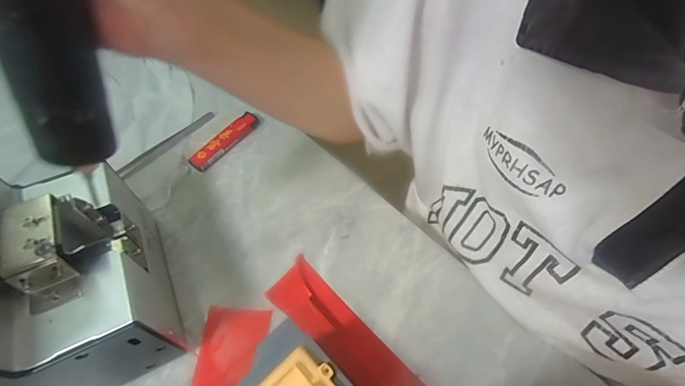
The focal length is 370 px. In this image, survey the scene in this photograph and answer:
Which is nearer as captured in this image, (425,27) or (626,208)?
(626,208)

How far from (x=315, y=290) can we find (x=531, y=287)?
15.4cm

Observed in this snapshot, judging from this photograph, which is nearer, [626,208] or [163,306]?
[626,208]

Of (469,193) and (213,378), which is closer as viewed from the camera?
(213,378)

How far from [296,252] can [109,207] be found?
0.137 m

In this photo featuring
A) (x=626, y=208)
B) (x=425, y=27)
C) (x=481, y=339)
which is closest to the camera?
(x=626, y=208)

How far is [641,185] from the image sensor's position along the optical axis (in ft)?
0.549

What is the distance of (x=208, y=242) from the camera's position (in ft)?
1.018

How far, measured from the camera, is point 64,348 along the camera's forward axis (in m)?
0.190

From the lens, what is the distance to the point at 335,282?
0.288 metres

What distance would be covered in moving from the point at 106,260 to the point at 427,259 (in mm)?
225

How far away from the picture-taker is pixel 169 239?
31.2 cm

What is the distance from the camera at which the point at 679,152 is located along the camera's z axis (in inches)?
5.96

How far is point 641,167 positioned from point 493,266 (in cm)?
13.2

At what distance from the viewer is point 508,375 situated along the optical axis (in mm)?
253

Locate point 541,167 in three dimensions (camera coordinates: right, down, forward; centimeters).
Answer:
(11.2, -1.4, 20.5)

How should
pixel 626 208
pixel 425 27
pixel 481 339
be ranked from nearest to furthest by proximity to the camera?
pixel 626 208, pixel 425 27, pixel 481 339

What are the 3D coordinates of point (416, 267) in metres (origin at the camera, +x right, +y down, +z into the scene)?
(0.059, 0.061, 0.297)

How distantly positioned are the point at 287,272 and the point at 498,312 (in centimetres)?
16.5

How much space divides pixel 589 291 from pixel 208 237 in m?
0.276

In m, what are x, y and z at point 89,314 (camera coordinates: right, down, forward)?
(-0.137, 0.066, 0.199)

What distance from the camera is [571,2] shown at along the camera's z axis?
0.155m

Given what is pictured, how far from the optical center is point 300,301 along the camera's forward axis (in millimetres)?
279
